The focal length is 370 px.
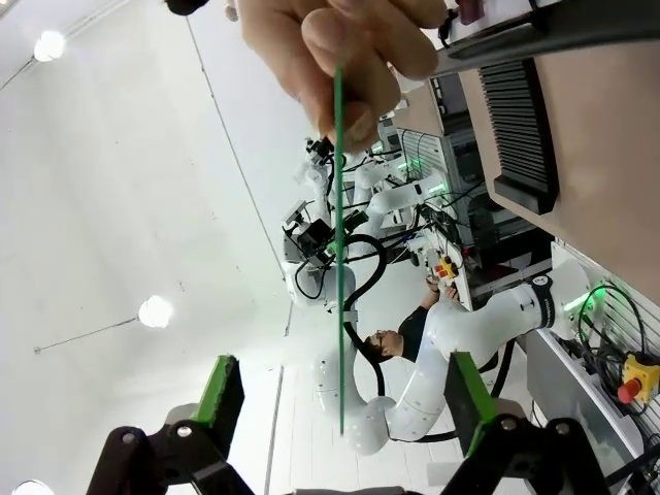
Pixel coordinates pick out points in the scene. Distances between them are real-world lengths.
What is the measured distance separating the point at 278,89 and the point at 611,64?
4.309 meters

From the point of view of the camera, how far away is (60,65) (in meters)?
3.635

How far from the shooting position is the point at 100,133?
13.522 feet

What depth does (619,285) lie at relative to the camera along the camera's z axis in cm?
60.4

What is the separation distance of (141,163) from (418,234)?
12.303ft

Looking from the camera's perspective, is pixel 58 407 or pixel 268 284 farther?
pixel 268 284

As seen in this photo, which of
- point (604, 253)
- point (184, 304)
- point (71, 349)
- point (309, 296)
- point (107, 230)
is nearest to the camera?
point (604, 253)

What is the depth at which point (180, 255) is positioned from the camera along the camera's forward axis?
4944 millimetres

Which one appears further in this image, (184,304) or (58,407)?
(184,304)

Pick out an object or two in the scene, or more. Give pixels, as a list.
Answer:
- PCB [339,259]

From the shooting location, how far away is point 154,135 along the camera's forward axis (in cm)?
423.1

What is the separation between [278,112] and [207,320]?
3.232m

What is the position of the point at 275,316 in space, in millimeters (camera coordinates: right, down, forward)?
(-800, 886, 5238)

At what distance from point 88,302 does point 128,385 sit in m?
1.333

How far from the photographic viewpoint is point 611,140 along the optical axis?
1.174 feet

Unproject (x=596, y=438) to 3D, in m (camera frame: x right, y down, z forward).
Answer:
(0.665, 0.463, 0.673)

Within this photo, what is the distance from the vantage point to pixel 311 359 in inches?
165.17

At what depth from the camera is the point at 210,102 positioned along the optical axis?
4.140 m
